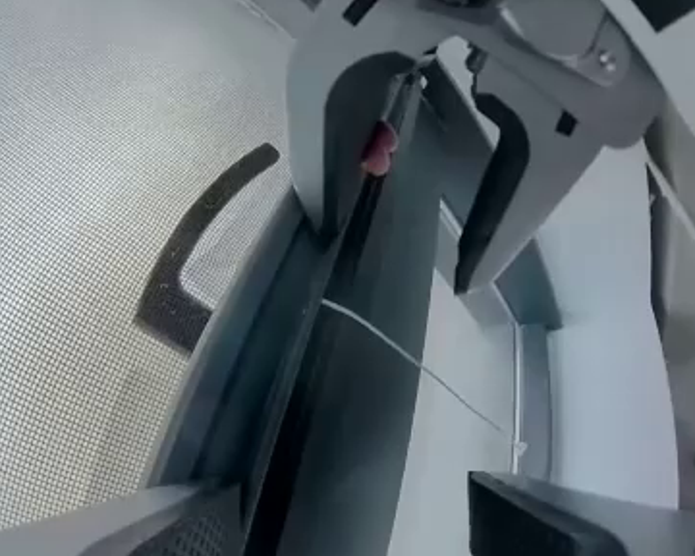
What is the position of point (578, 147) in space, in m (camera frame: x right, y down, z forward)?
(0.076, -0.048, 0.083)

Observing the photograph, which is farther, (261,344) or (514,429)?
(514,429)

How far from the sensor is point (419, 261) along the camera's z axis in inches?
7.04

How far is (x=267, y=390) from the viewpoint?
88 mm

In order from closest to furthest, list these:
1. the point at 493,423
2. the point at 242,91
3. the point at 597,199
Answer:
the point at 242,91
the point at 597,199
the point at 493,423

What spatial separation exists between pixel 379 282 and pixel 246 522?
11.3 centimetres

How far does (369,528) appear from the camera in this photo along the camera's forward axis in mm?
98

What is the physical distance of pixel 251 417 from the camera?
0.263ft

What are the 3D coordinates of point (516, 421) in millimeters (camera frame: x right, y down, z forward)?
(413, 332, 582)

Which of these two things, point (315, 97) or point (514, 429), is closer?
point (315, 97)

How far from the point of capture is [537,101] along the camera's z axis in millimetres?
80

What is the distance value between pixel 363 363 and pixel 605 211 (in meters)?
0.598

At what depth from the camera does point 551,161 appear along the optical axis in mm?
89

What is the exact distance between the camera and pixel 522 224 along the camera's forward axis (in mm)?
106

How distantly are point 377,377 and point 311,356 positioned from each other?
0.125 feet

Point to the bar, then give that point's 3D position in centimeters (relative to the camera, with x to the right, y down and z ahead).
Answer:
[284,464], at (-2.2, 6.2, 8.4)

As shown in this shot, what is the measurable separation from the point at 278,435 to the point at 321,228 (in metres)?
0.093

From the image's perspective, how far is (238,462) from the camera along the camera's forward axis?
72 millimetres
